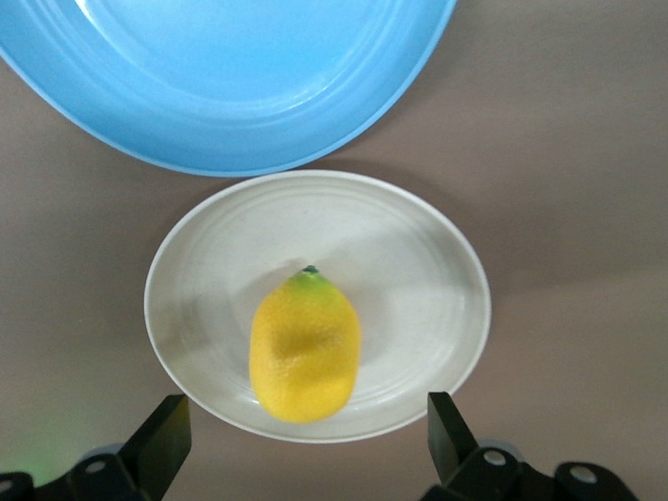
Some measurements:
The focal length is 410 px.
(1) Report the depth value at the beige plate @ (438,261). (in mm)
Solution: Approximately 220 millimetres.
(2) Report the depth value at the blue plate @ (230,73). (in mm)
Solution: Approximately 180 millimetres.
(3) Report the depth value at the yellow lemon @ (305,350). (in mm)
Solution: Approximately 198 millimetres.
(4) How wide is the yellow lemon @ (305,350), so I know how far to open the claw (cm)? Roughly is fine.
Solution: Maybe 6 centimetres.
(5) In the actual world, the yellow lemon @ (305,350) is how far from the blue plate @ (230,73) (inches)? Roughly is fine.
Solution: The distance is about 5 inches.
